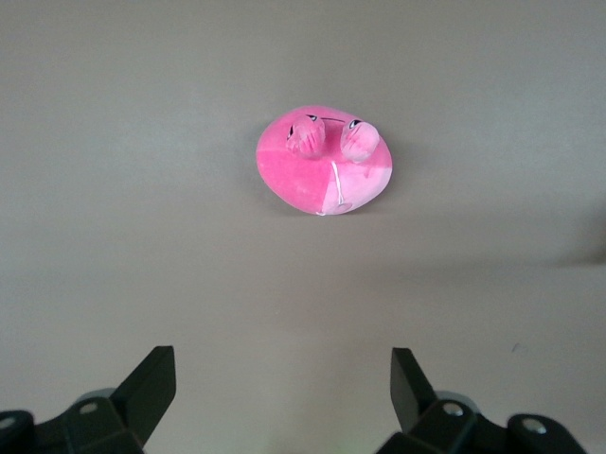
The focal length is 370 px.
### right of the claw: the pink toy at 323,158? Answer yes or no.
yes

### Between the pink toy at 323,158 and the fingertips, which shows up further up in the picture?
the pink toy at 323,158

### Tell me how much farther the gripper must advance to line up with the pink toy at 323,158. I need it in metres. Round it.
0.31 metres

